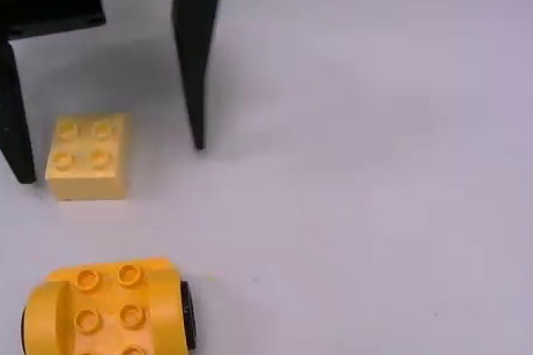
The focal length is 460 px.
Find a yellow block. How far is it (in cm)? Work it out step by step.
Pixel: (84, 168)
Edge pixels: (86, 117), (86, 199)
Size in pixels = 199 - 117 = 82 px
Real size ≈ 4.0 cm
Distance = focal length * real size / size in pixels = 460 * 4.0 / 82 = 22.4 cm
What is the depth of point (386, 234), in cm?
21.0
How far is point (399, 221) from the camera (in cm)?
21.3
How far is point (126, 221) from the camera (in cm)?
21.2
